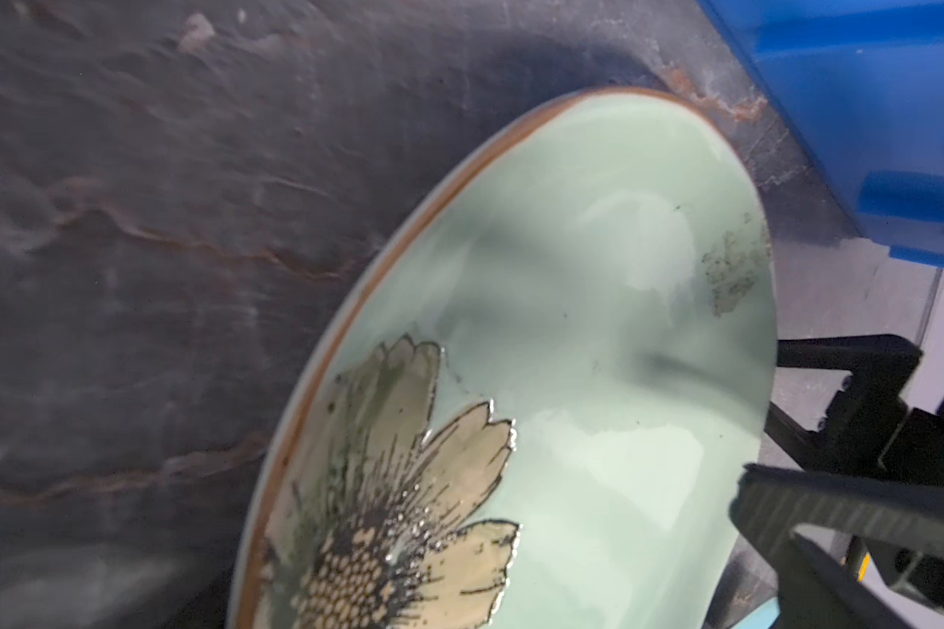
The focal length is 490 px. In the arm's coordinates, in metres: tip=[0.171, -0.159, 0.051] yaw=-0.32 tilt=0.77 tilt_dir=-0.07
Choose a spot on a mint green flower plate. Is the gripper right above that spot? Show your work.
Mint green flower plate: pixel (488, 534)
Where the gripper would land: (447, 511)
Offset right in the picture ≈ 0.014 m
Offset up in the picture ≈ -0.016 m
Picture right, in the arm's axes = (cos(yaw), sin(yaw)) = (cos(-0.32), sin(-0.32)) = (0.949, -0.315)
Picture up, in the arm's axes = (-sin(yaw), cos(yaw)) = (0.315, 0.949)
Move = offset right × picture right + offset up × picture up = 0.014 × (0.949, -0.315) + (-0.016) × (0.315, 0.949) = (0.008, -0.020) m
New position = tip + move = (0.171, -0.159) + (0.008, -0.020) = (0.179, -0.179) m
Length of the move = √(0.008² + (-0.020)²) = 0.022 m
Lined up (within 0.02 m)? 0.022 ≥ 0.02, so no
